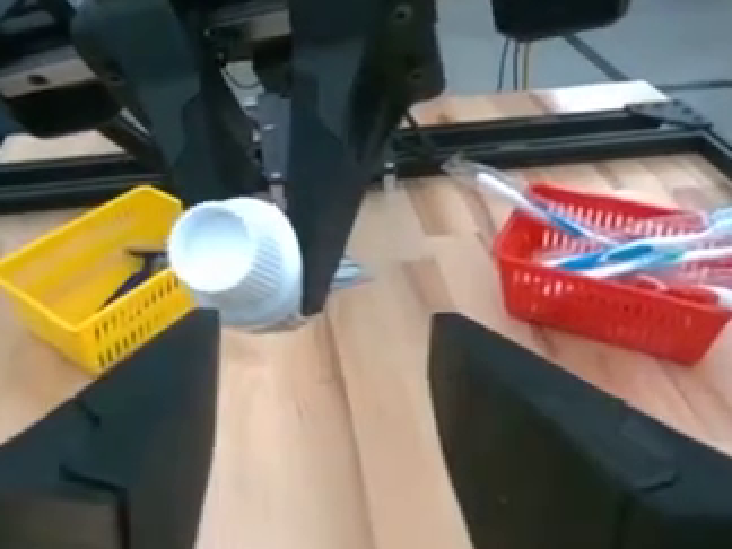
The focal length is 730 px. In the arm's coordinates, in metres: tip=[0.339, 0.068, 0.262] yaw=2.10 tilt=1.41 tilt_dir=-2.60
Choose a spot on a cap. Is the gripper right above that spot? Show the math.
Cap: pixel (238, 263)
Going straight down, the gripper lands: below the image
Offset right in the image: about -0.015 m
Offset up in the image: about 0.011 m
Image right, in the arm's axes = (cos(yaw), sin(yaw)) = (cos(2.10), sin(2.10)) = (-0.505, 0.863)
Image up, in the arm's axes = (-sin(yaw), cos(yaw)) = (-0.863, -0.505)
Move = offset right * image right + offset up * image up = -0.015 * (-0.505, 0.863) + 0.011 * (-0.863, -0.505) = (-0.002, -0.018) m
Goal = tip + move = (0.339, 0.068) + (-0.002, -0.018) = (0.337, 0.050) m
Distance to move = sqrt((-0.002)^2 + (-0.018)^2) = 0.018 m
Lined up (within 0.02 m)? 0.018 < 0.02, so yes
